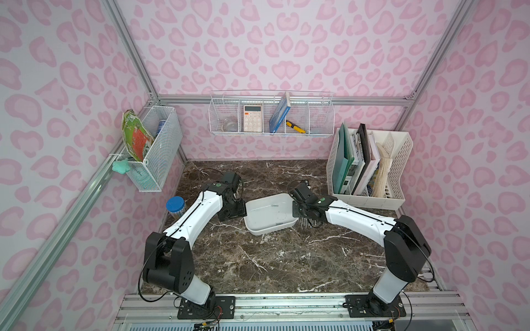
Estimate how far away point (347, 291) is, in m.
0.79
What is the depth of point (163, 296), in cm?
45.8
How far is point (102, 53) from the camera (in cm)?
69.0
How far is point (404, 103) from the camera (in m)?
0.97
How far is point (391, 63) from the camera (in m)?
0.87
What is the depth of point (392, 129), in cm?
111.3
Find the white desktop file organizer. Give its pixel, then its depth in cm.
(365, 166), 82.9 cm
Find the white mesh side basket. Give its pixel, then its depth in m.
(150, 173), 0.742 m
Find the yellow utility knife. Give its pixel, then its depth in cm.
(291, 125), 99.9 cm
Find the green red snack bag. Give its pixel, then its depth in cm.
(137, 139), 77.1 cm
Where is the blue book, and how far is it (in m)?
(283, 107), 0.884 m
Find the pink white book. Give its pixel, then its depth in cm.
(374, 160), 80.4 cm
